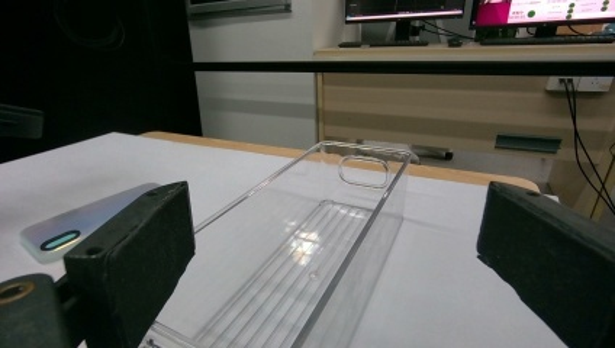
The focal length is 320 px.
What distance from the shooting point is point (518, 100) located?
3.902ft

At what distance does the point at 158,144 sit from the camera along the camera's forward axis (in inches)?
23.72

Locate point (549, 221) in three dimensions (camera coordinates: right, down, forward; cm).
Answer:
(5.4, 1.1, 6.9)

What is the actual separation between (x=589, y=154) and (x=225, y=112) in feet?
5.434

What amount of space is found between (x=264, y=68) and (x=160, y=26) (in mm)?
617

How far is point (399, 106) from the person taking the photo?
140.2cm

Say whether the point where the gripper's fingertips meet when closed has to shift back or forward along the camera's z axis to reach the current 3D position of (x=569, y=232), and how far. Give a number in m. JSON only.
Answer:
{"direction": "back", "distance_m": 0.048}

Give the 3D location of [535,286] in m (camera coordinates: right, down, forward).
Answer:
(0.054, 0.026, 0.073)

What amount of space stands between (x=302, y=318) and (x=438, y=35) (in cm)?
204.6

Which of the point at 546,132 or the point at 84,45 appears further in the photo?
the point at 84,45

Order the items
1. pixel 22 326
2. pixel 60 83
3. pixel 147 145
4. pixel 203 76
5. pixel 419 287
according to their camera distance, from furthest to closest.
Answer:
pixel 203 76, pixel 60 83, pixel 147 145, pixel 419 287, pixel 22 326

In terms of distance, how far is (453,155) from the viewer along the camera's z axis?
6.672 feet

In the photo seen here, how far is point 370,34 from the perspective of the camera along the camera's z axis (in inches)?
79.40

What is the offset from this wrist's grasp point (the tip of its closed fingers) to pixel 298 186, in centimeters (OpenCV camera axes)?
(-1.7, 0.6, 19.3)

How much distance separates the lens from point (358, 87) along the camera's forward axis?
144.9 cm

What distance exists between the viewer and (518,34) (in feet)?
4.745

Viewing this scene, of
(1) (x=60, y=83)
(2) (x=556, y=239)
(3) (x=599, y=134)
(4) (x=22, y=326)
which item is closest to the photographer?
(4) (x=22, y=326)

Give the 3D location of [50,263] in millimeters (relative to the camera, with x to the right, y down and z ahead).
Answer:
(-230, 80, 279)

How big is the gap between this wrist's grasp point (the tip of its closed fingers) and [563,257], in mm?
66

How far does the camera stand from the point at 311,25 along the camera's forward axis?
140.1 centimetres

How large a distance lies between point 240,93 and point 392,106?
814mm

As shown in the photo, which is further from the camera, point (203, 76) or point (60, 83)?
point (203, 76)

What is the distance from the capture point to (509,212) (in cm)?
8.0

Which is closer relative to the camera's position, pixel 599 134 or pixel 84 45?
pixel 599 134

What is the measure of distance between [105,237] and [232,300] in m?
0.186

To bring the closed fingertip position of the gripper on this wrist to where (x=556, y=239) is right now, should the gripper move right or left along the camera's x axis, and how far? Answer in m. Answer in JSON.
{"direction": "right", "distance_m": 0.045}

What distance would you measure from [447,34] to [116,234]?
2149 mm
